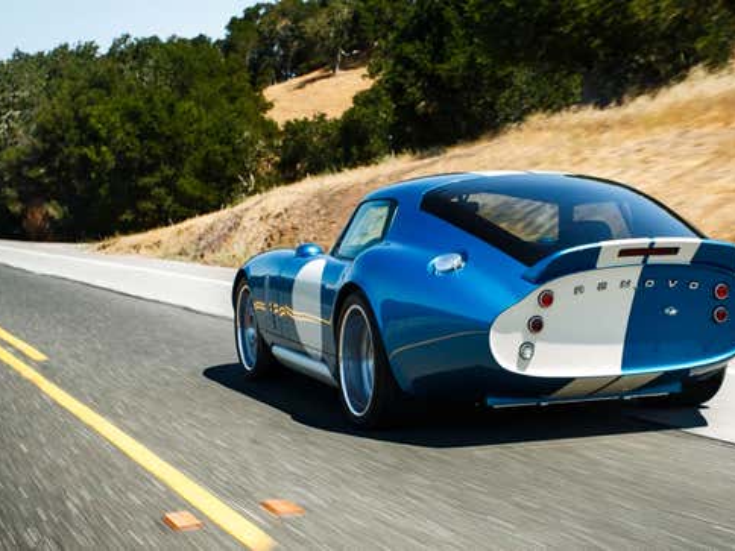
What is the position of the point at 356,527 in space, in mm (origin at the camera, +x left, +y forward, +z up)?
(44, 4504, -983)

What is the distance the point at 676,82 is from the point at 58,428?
21.9 meters

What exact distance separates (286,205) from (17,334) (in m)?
19.1

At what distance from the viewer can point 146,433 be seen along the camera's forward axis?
668 centimetres

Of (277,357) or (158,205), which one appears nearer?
(277,357)

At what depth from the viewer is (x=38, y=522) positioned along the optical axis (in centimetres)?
471

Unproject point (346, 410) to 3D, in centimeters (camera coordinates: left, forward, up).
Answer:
(12, 669, -78)

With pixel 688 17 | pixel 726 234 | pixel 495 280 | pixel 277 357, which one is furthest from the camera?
pixel 688 17

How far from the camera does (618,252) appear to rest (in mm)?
5526

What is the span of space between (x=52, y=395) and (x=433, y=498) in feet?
13.6

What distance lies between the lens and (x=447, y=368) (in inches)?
227

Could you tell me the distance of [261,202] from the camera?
3410 centimetres

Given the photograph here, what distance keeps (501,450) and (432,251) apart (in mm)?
1083

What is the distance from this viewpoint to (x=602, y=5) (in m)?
35.2

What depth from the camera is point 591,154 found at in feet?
72.8

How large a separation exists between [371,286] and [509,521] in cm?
205

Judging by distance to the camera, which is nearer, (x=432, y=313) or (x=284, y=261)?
(x=432, y=313)

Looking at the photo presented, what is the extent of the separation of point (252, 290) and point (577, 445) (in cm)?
327

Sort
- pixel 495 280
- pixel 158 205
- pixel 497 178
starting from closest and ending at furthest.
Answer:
1. pixel 495 280
2. pixel 497 178
3. pixel 158 205

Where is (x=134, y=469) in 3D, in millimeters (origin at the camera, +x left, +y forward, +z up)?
(1154, 5705, -962)

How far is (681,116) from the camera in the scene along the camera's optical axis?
21676mm

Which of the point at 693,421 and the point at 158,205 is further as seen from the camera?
the point at 158,205

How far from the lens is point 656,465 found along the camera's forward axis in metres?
5.43
